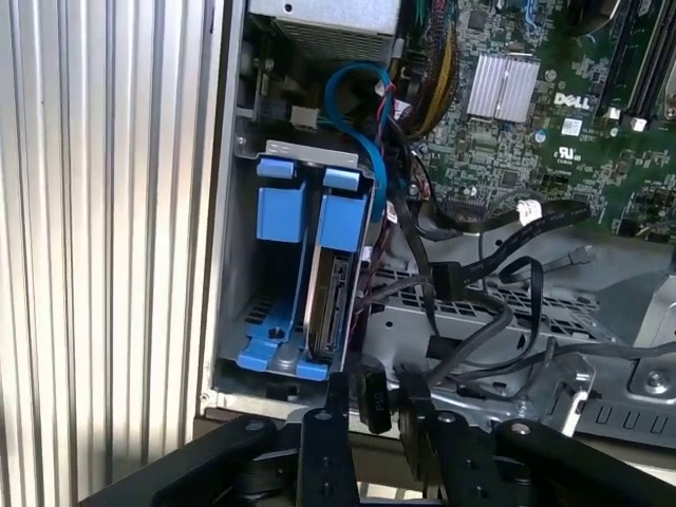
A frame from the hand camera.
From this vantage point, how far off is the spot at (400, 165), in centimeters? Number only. 25.5
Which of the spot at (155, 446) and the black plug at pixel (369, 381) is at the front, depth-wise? black plug at pixel (369, 381)
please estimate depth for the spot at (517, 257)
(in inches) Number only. 13.7
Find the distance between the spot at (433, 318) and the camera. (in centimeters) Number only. 26.9
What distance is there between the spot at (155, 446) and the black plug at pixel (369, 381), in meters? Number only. 0.190
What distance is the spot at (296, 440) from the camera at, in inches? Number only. 4.3
